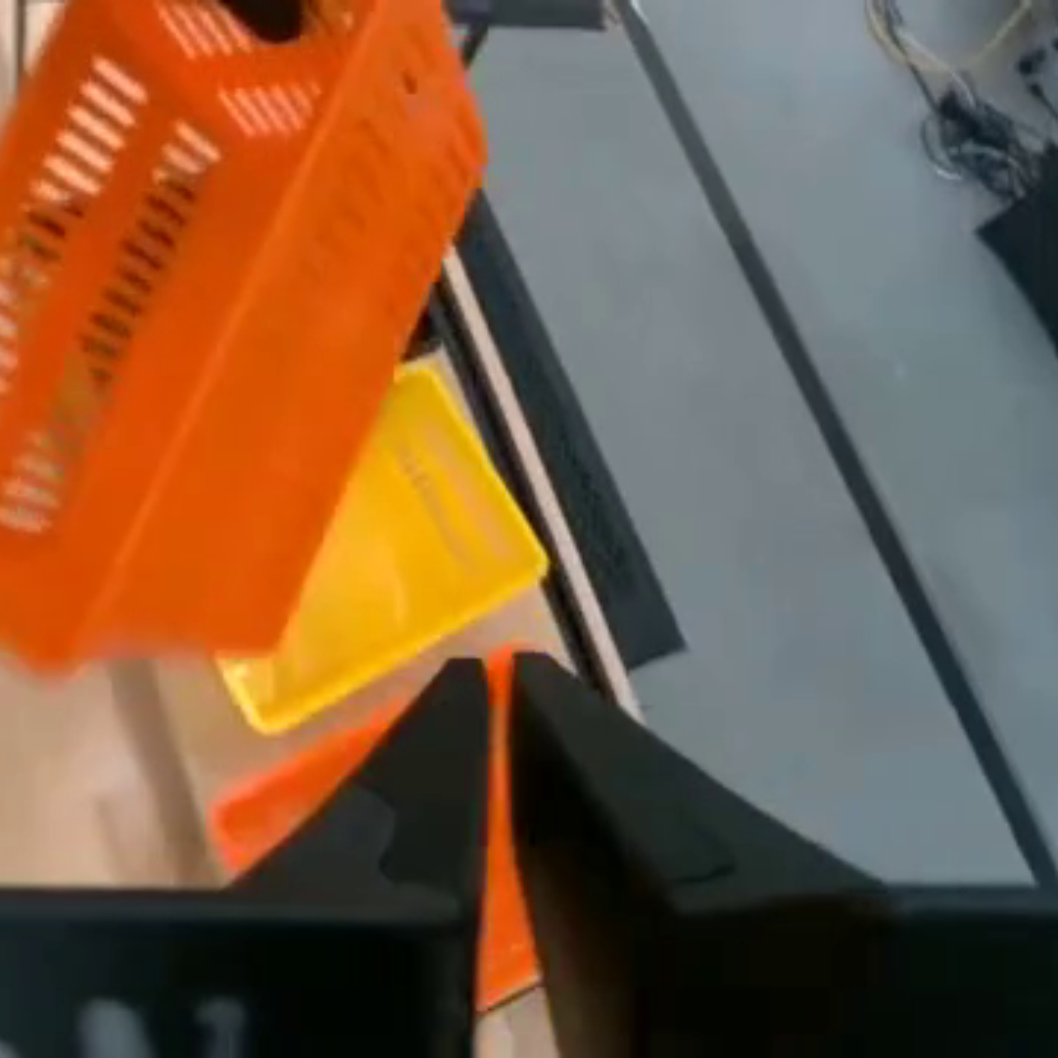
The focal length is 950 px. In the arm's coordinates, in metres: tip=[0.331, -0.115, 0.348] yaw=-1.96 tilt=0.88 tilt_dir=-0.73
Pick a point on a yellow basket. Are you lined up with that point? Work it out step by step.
Yellow basket: pixel (389, 583)
Where the gripper would land if lowered straight down: (125, 916)
Error right in the picture ≈ 0.096 m
Error up in the picture ≈ 0.145 m
Picture right, in the arm's axes = (cos(yaw), sin(yaw)) = (cos(-1.96), sin(-1.96)) = (-0.379, -0.925)
Picture up, in the arm's axes = (-sin(yaw), cos(yaw)) = (0.925, -0.379)
Move = error right * picture right + error up * picture up = 0.096 * (-0.379, -0.925) + 0.145 * (0.925, -0.379) = (0.098, -0.144) m
Goal = tip + move = (0.331, -0.115) + (0.098, -0.144) = (0.429, -0.259) m
Distance to move = sqrt(0.098^2 + (-0.144)^2) = 0.174 m
Lined up (within 0.02 m)? 0.174 >= 0.02, so no
